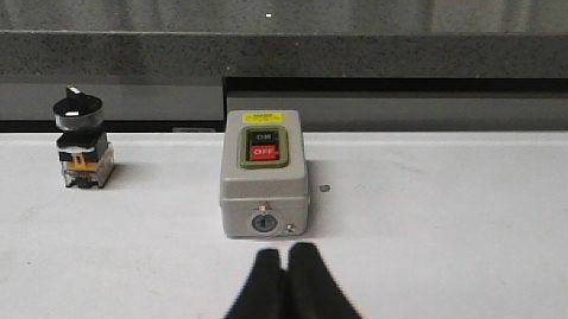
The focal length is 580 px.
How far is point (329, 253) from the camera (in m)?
0.39
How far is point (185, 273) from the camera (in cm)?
36.9
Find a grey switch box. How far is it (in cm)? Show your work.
Location: (265, 179)
Endpoints: (221, 173), (307, 173)
Span in the image = 307 - 221 = 86 px
Real span ~ 5.6 cm
Distance = focal length * real span / span in the image = 580 * 5.6 / 86 = 37.8 cm
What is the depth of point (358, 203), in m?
0.44
